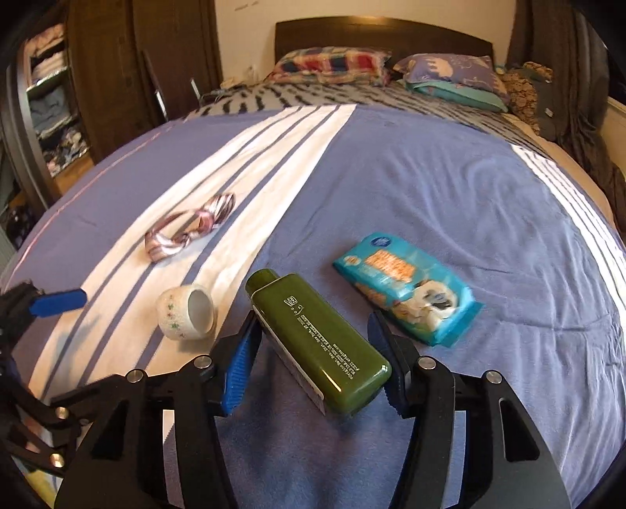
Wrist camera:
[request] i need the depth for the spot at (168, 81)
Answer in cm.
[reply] About 103.1 cm
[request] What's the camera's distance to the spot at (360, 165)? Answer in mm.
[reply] About 285 mm
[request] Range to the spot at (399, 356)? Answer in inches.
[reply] About 3.1 in
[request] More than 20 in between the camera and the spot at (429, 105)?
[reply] Yes
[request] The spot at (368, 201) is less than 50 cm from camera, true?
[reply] Yes
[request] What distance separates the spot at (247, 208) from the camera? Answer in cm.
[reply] About 23.3 cm
